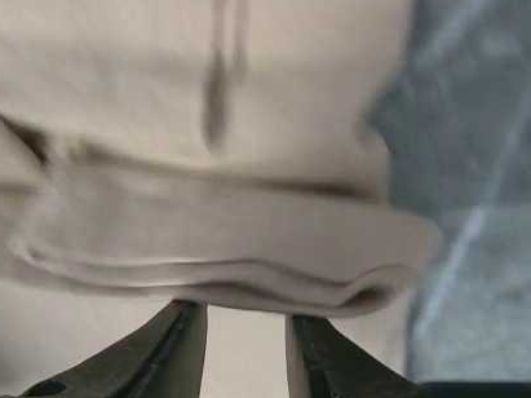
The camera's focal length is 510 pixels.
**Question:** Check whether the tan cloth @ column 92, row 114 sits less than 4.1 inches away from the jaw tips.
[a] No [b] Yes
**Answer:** [b]

